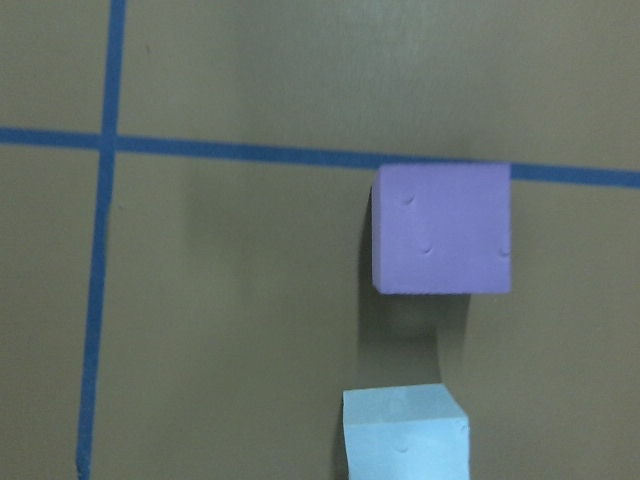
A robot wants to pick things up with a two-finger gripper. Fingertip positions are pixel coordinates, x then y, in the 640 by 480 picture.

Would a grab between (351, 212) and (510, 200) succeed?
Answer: Yes

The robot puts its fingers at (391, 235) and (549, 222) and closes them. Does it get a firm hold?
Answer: No

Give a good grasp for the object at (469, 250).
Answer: [[424, 302], [435, 160]]

